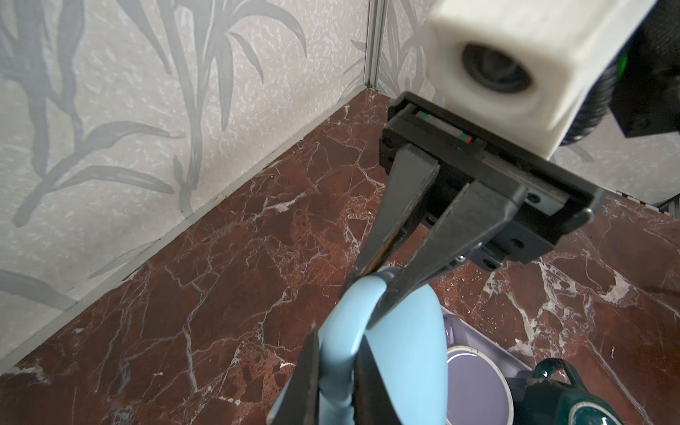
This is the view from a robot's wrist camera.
Query: Depth of the teal handle from the viewer?
A. 28.8 centimeters B. 71.0 centimeters C. 45.2 centimeters
Result: A.
Query: Is the teal handle left or right of the robot hand?
A. left B. right
Result: B.
Query: Which way, up or down in the wrist camera picture, should the jaws move so they point straight at the teal handle?
A. up B. down
Result: B.
